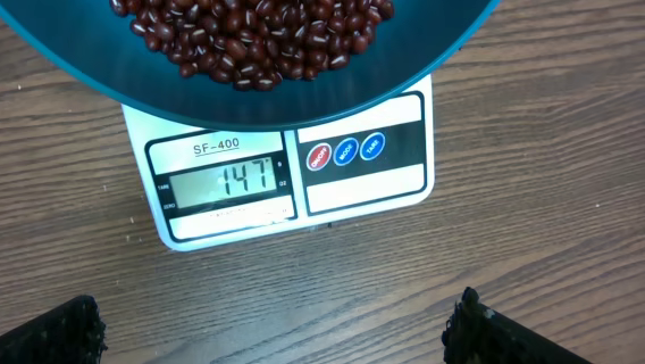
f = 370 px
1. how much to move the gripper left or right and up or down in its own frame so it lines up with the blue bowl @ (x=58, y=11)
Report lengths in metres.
The alignment correction needed for the blue bowl @ (x=58, y=11) in the gripper's own frame is 0.068 m left and 0.071 m up.
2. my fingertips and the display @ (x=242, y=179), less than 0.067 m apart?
No
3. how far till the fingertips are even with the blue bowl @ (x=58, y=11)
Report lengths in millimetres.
About 54 mm.
